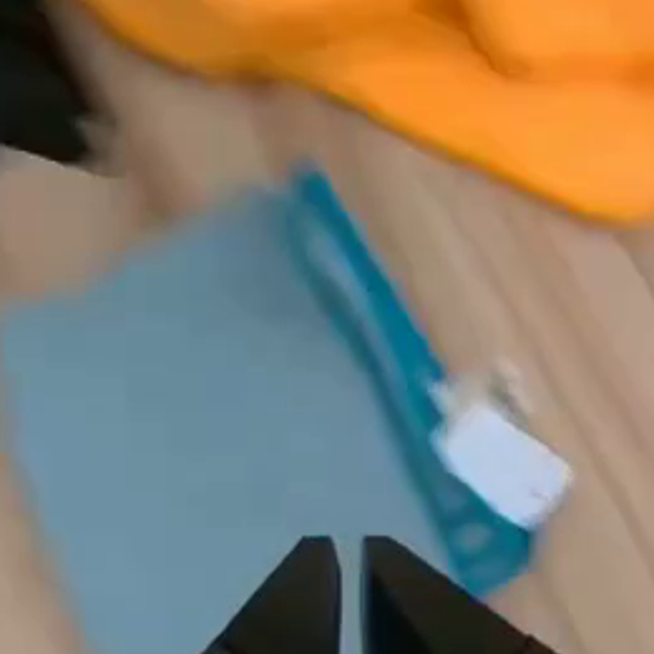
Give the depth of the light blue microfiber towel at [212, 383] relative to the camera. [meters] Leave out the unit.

0.358

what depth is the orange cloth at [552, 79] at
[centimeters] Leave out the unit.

36.6

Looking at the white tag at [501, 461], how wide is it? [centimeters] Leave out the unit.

3.1

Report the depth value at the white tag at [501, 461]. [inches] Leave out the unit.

12.9

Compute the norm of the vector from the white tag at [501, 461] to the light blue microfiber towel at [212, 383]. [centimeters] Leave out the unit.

12.7

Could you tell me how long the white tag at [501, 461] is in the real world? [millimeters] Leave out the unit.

55

